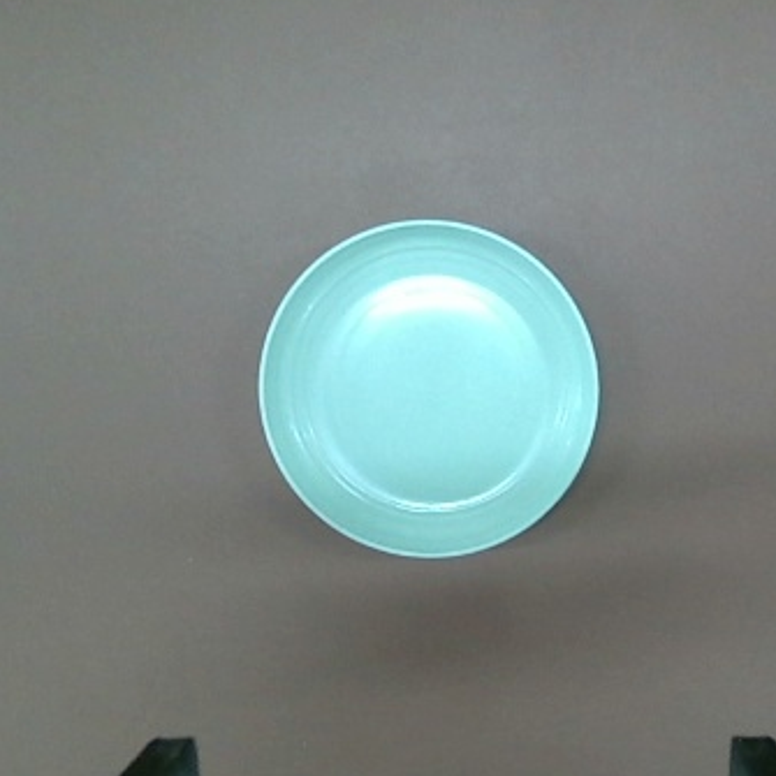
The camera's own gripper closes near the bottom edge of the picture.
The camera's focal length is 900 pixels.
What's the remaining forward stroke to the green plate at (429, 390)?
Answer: 38.4 cm.
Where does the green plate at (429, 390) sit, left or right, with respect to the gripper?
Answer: Left for the green plate at (429, 390).
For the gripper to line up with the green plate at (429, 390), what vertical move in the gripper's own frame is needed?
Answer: That's 4.5 cm up, gripper frame.
